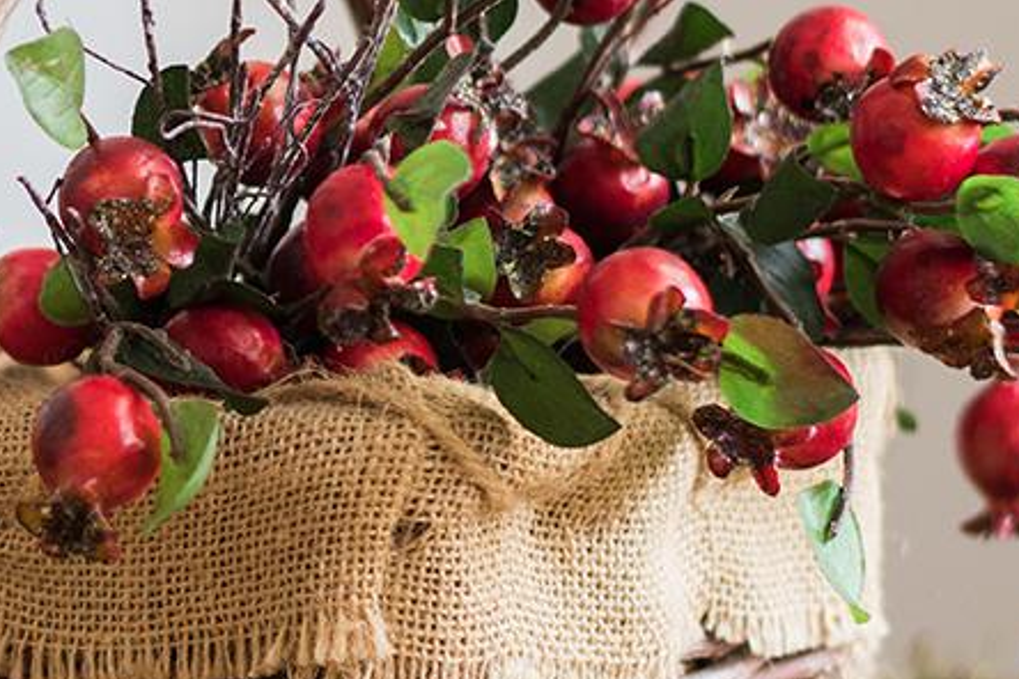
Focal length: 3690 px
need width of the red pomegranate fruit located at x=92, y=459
Close to 32mm.
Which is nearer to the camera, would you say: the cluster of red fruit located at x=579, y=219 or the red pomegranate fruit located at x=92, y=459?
It looks like the red pomegranate fruit is nearer.
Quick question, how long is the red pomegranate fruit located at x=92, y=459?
That's around 44mm.
